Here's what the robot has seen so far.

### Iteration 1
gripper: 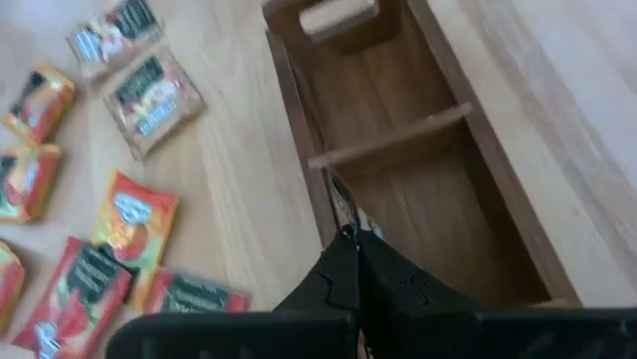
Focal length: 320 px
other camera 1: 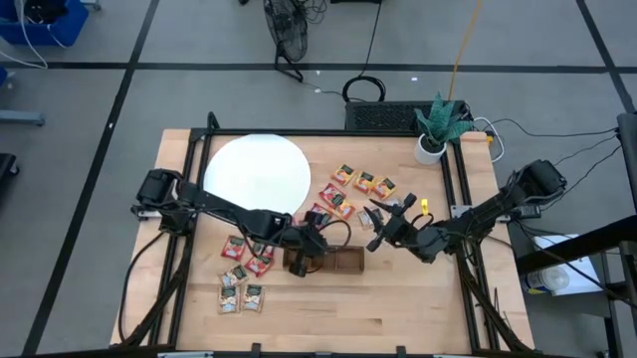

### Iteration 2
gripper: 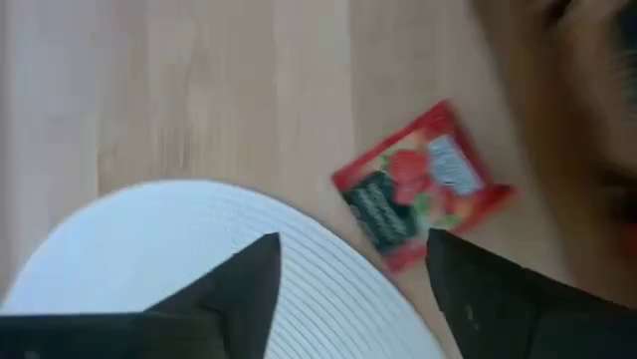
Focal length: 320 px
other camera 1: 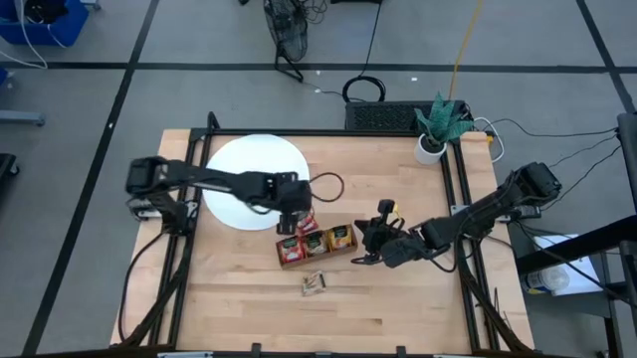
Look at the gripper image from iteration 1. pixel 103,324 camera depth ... 19 centimeters.
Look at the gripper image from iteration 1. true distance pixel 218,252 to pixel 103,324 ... 8 centimeters.
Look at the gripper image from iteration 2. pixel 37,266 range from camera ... 24 centimeters.
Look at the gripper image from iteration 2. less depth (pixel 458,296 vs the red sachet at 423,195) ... Pixel 458,296.
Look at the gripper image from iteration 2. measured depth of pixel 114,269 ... 22 centimeters.
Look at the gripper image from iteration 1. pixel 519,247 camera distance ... 14 centimeters.
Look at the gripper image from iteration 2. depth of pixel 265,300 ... 8 centimeters.
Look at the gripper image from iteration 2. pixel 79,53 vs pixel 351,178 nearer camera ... Pixel 351,178.
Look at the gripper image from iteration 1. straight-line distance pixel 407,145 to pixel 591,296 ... 10 centimeters.
